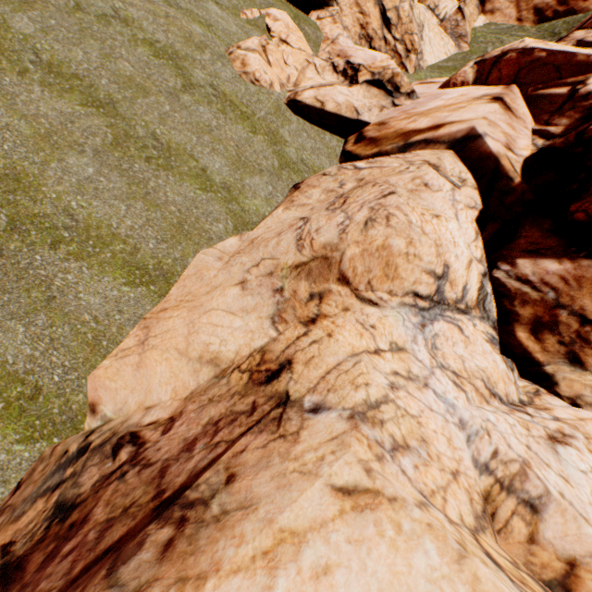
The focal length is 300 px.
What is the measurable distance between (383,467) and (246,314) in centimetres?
366

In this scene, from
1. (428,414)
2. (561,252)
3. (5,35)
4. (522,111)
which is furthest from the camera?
(522,111)

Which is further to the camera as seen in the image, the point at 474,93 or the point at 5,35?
the point at 474,93

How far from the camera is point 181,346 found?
566 cm

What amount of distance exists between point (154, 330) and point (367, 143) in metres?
9.28

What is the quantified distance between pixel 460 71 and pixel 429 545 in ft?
55.0

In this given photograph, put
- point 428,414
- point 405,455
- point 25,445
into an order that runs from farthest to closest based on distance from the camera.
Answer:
1. point 25,445
2. point 428,414
3. point 405,455

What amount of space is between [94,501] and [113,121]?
817cm

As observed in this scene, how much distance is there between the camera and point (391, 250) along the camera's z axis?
17.6 ft

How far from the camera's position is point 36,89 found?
7.06 meters

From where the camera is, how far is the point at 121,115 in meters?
7.60

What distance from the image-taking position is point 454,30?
65.9ft

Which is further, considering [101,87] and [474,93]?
[474,93]

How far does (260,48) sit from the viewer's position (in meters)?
10.6

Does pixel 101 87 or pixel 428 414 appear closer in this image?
pixel 428 414

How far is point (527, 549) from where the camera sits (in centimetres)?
332

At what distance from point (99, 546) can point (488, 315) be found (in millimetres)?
7028

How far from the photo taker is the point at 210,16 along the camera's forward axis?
37.3 ft

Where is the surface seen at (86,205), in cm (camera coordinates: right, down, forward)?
(-455, -196, 643)

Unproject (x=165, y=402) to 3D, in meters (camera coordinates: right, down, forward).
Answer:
(-2.32, 1.89, 5.24)

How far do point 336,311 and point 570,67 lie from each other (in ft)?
41.0

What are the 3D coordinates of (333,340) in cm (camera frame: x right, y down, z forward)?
(63, 75, 497)

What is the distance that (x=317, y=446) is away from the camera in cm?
292
